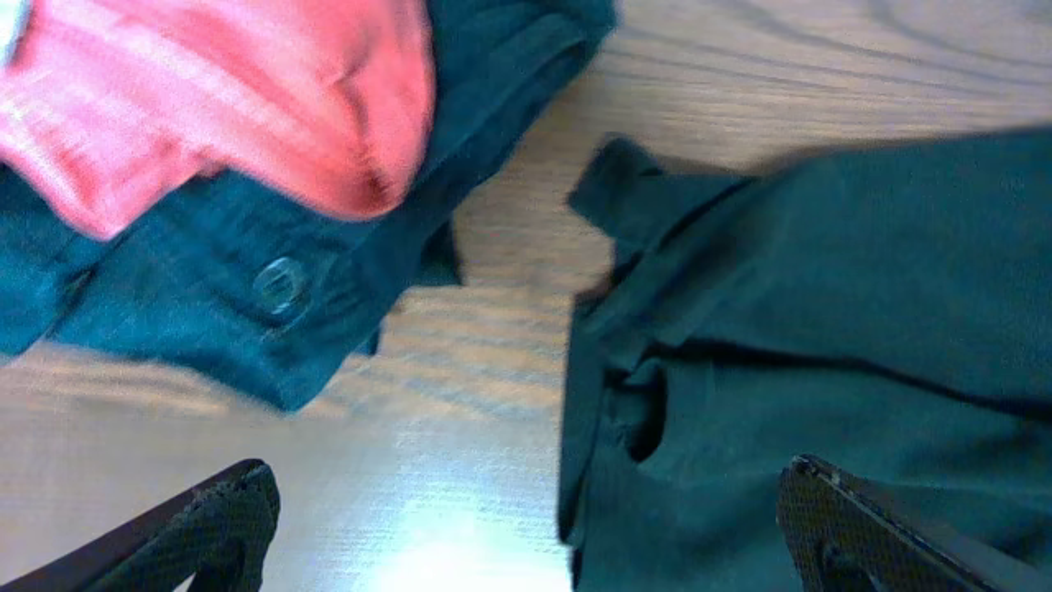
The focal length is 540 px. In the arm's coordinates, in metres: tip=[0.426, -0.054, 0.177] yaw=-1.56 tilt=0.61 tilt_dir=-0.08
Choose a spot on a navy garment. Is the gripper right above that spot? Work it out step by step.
Navy garment: at (819, 321)
Where the gripper would land: (506, 413)
Offset right in the picture ≈ 0.169 m
Offset up in the picture ≈ 0.050 m
Picture right, in the arm's axes = (cos(yaw), sin(yaw)) = (cos(-1.56), sin(-1.56)) = (0.011, -1.000)
Picture up, in the arm's axes = (-sin(yaw), cos(yaw)) = (1.000, 0.011)
Move = offset right × picture right + offset up × picture up = 0.169 × (0.011, -1.000) + 0.050 × (1.000, 0.011) = (0.052, -0.168) m
New position = tip + move = (0.426, -0.054) + (0.052, -0.168) = (0.478, -0.222) m
Distance to move = √(0.052² + (-0.168)²) = 0.176 m
Lined up (within 0.02 m)? 0.176 ≥ 0.02, so no
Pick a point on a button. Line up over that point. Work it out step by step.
Button: at (280, 285)
Where the gripper would land: (506, 413)
Offset right in the picture ≈ -0.080 m
Offset up in the picture ≈ 0.050 m
Picture right, in the arm's axes = (cos(yaw), sin(yaw)) = (cos(-1.56), sin(-1.56)) = (0.011, -1.000)
Picture up, in the arm's axes = (-sin(yaw), cos(yaw)) = (1.000, 0.011)
Move = offset right × picture right + offset up × picture up = -0.080 × (0.011, -1.000) + 0.050 × (1.000, 0.011) = (0.049, 0.081) m
New position = tip + move = (0.426, -0.054) + (0.049, 0.081) = (0.475, 0.027) m
Distance to move = √(0.049² + 0.081²) = 0.095 m
Lined up before the move (within 0.02 m)? 0.095 ≥ 0.02, so no
